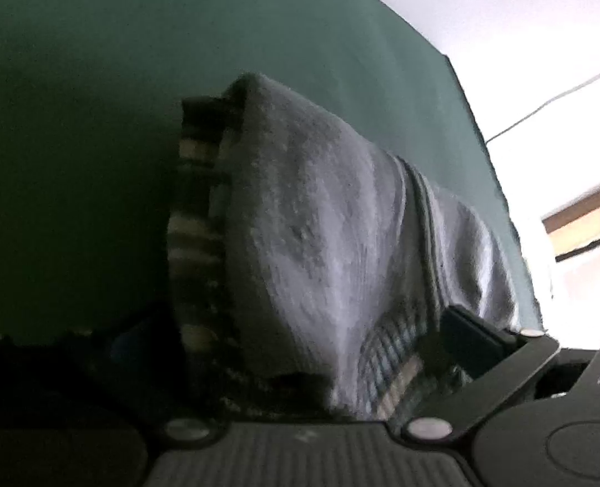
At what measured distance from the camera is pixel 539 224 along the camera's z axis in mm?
1195

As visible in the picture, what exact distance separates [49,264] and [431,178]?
14.13 inches

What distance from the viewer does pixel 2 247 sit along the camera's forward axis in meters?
0.122

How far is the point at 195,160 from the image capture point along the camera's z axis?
0.150m

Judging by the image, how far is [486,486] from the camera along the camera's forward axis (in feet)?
0.160

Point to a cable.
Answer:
(575,89)

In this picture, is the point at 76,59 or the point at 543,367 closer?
the point at 543,367

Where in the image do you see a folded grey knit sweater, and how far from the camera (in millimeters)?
(326, 227), 157 millimeters

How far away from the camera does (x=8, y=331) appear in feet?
0.372

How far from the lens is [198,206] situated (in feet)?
0.469

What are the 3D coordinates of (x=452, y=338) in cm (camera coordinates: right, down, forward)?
(4.8, 3.1, 12.4)

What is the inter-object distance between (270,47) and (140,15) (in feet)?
0.374

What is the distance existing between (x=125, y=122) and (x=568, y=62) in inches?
36.75

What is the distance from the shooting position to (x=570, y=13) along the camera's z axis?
60.5cm

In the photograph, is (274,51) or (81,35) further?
(274,51)

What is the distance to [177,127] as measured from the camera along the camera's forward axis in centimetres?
20.3

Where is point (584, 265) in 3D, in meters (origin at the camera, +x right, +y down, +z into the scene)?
(1.474, 0.145, 1.791)

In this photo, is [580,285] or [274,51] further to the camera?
[580,285]

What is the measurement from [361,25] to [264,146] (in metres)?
0.404

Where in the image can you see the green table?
[19,60]
